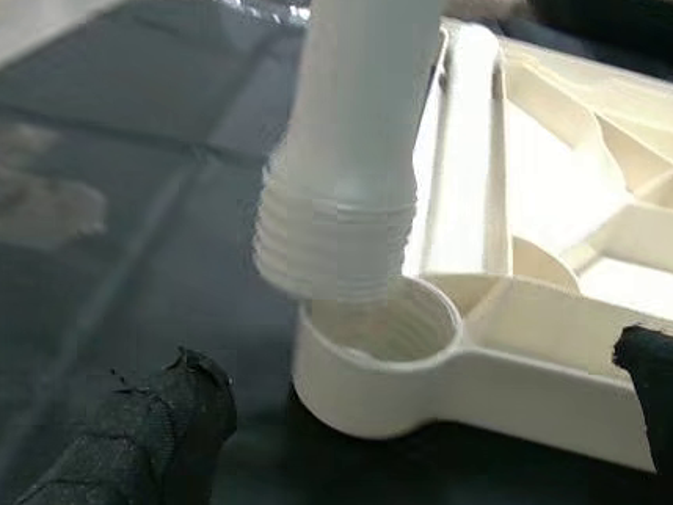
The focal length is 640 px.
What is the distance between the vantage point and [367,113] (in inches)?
6.79

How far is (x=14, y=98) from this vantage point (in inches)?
14.59

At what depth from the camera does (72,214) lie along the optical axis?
28.4 cm

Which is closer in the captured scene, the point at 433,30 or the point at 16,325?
the point at 433,30

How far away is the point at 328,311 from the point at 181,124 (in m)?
0.213

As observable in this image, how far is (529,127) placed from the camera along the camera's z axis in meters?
0.463

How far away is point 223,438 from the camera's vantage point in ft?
0.311

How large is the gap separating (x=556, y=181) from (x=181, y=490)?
354 mm

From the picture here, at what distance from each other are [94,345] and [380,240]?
0.104 metres

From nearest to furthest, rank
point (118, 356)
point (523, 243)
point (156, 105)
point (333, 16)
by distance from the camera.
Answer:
point (333, 16), point (118, 356), point (523, 243), point (156, 105)

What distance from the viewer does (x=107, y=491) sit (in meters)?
0.065

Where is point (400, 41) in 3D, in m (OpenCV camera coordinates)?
(0.017, -0.053, 0.166)

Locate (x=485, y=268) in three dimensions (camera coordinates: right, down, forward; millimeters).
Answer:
(62, 7, 260)

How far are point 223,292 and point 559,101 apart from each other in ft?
1.094

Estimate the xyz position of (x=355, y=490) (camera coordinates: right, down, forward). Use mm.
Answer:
(6, 70, 185)

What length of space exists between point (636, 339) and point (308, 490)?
11.6cm

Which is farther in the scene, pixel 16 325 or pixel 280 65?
pixel 280 65

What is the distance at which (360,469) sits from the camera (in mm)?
192

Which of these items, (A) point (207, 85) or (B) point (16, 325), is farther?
(A) point (207, 85)

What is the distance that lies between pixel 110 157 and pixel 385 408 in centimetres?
20.8

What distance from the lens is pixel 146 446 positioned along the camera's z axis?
0.239ft

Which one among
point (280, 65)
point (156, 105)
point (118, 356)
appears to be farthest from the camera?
point (280, 65)

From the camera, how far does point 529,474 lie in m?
0.199
